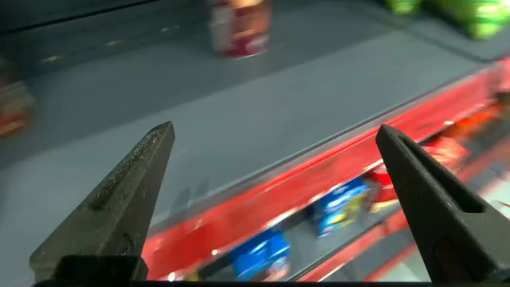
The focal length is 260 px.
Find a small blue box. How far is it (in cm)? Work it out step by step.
Position in the image: (259, 257)
Edge pixels: (236, 272), (289, 246)
Span in the image = sqrt((289 - 236)^2 + (272 - 246)^2) = 59 px
True span: about 9.7 cm
Depth = focal length * true span / span in the image = 260 * 9.7 / 59 = 42.7 cm
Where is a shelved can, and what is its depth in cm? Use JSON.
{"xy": [240, 16], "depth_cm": 28.9}
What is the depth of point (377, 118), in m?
0.246
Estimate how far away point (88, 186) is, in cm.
20.8
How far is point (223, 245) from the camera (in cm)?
19.9
